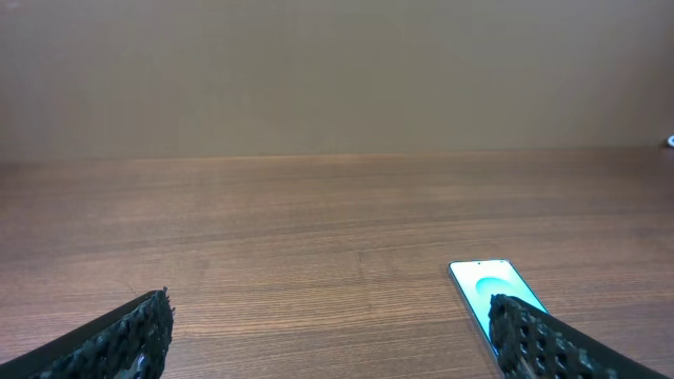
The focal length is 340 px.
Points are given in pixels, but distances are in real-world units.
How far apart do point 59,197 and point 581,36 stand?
868mm

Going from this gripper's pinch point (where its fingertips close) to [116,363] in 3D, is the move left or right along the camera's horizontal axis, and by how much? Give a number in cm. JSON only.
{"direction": "left", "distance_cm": 4.6}

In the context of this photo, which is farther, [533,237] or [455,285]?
[533,237]

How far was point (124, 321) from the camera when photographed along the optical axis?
0.242 feet

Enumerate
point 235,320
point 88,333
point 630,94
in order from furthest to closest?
point 630,94, point 235,320, point 88,333

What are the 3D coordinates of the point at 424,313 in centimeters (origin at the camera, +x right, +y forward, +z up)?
(8.1, 31.6, -11.4)

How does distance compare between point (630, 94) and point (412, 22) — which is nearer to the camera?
point (412, 22)

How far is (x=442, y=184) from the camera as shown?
53.8 centimetres

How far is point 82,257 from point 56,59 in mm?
326

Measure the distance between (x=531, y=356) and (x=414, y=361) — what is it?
216 mm

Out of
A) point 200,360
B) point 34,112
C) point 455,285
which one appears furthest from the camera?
point 34,112

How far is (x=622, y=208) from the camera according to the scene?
0.486m

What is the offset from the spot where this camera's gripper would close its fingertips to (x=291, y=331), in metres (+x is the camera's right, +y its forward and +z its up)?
(-0.039, 0.200, -0.088)

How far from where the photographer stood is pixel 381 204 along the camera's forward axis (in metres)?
0.483

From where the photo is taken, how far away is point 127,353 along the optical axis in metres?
0.076

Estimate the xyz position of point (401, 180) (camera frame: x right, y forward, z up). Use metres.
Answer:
(0.103, 0.550, 0.016)

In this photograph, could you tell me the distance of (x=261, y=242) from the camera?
402 millimetres

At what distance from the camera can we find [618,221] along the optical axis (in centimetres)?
45.9

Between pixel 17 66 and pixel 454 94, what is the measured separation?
0.686m

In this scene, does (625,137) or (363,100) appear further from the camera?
(625,137)

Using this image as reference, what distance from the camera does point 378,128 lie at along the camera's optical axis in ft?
2.036

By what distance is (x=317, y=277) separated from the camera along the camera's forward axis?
35.5 centimetres

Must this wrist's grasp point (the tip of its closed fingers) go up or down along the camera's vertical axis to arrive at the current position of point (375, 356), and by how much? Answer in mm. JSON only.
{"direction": "down", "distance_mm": 101}

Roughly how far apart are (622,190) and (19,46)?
93.3cm

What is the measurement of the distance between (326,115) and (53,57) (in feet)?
1.367

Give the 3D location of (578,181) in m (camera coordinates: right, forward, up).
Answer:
(0.399, 0.560, 0.015)

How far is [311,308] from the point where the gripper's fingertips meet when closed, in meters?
0.235
